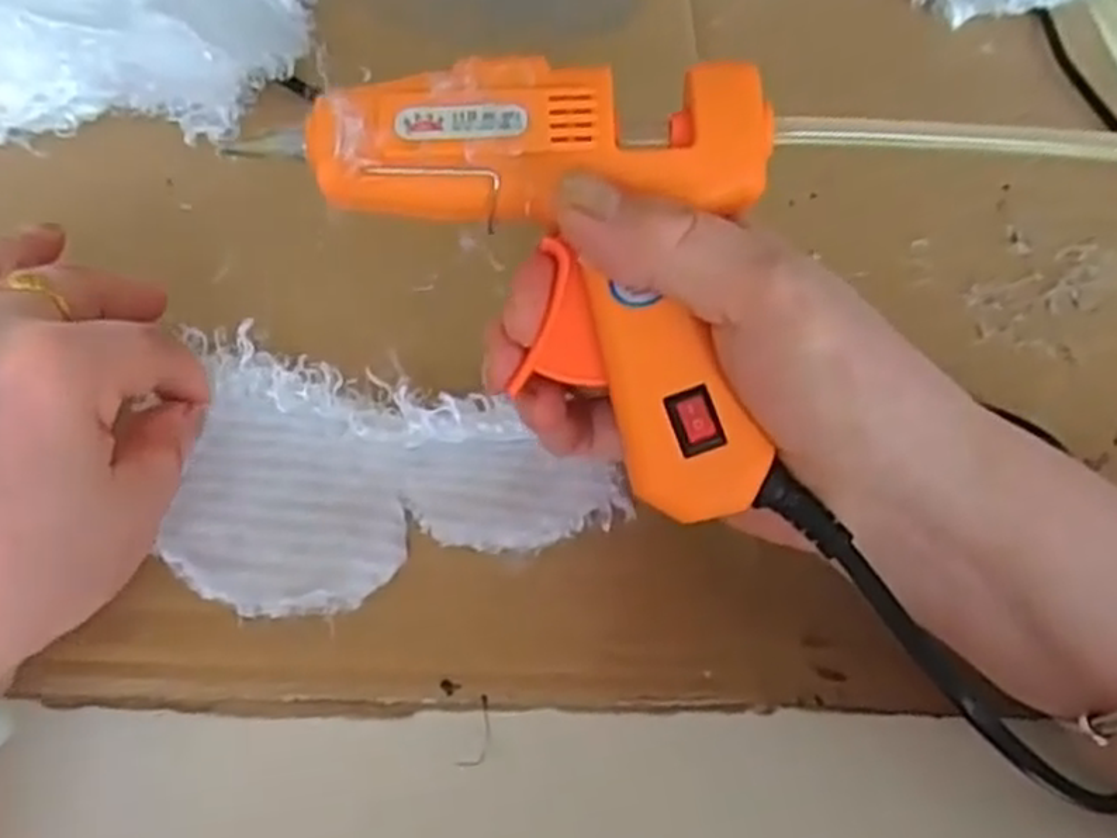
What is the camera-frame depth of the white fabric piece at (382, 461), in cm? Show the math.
Edges: (183, 336), (622, 476)
Physical size across the view: about 13.8 cm
Apparent size = sqrt((622 - 183)^2 + (476 - 336)^2) = 461 px
Focal length: about 1010 px
Depth = focal length * physical size / apparent size = 1010 * 13.8 / 461 = 30.2 cm
